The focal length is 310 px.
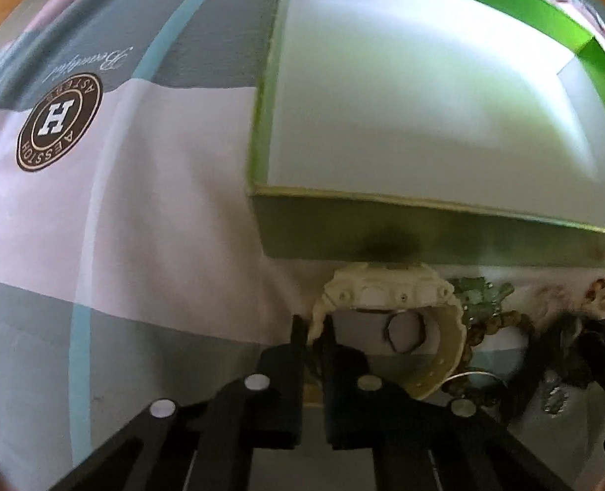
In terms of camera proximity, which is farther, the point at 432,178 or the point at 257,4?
the point at 257,4

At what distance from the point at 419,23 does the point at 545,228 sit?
0.202 m

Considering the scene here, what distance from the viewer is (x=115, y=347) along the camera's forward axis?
11.7 centimetres

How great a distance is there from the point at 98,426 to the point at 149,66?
0.210m

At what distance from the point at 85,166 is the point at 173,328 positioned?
10.6 centimetres

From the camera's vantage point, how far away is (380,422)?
6.3 cm

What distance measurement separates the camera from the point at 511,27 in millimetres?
159

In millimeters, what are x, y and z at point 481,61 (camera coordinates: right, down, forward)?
(140, -146, 177)

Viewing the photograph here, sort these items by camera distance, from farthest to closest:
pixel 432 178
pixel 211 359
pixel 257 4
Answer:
pixel 257 4 → pixel 432 178 → pixel 211 359

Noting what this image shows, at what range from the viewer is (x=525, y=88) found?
176 millimetres

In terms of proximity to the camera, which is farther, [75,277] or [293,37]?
[293,37]

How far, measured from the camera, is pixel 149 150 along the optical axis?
5.50 inches

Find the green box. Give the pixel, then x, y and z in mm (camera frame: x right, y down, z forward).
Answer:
(434, 239), at (43, -2, 92)

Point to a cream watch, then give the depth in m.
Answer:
(389,292), 0.099 m

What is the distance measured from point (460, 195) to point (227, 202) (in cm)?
12.0

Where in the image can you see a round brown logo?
[59,122]

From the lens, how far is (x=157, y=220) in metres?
0.132

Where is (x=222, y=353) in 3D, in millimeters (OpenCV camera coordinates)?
(-35, 46, 122)

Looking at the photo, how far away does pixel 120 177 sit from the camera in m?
0.134

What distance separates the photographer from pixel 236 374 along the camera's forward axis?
4.73 inches
